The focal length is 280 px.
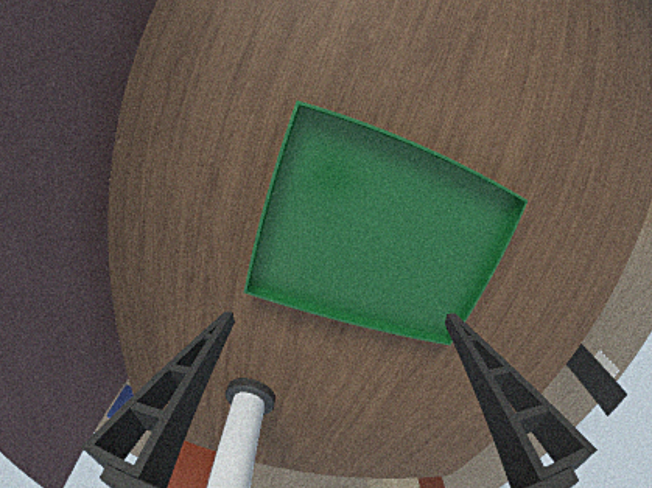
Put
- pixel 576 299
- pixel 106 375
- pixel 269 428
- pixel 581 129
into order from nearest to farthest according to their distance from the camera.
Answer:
pixel 581 129
pixel 576 299
pixel 269 428
pixel 106 375

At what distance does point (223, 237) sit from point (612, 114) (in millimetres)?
631

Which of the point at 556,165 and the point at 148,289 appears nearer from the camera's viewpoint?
the point at 556,165

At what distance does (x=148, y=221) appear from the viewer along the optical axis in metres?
0.325

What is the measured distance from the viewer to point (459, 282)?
342 mm

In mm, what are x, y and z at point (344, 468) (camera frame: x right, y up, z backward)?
(38, -581, -550)

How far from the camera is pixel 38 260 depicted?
0.273m

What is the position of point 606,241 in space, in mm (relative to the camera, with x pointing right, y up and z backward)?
(504, 4, -316)

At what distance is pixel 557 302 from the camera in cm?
36.0

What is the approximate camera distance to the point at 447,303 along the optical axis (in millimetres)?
355

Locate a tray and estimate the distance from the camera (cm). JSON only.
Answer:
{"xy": [377, 229], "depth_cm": 31.9}

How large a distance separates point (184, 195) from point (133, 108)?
0.474 ft

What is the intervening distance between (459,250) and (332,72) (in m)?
0.265

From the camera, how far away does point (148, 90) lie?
26.4cm

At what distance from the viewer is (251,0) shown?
0.226m

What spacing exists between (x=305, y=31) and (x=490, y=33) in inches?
8.89

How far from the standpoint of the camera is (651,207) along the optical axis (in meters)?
1.121

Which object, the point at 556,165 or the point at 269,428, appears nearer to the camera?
the point at 556,165
